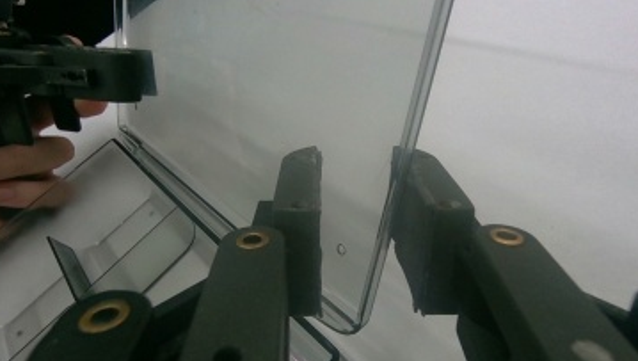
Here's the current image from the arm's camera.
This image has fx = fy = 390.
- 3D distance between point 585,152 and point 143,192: 23.1 cm
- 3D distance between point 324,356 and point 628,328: 6.6 cm
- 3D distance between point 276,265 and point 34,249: 20.0 cm
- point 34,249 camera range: 20.4 cm
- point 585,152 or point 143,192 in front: Point 585,152
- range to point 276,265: 6.5 cm
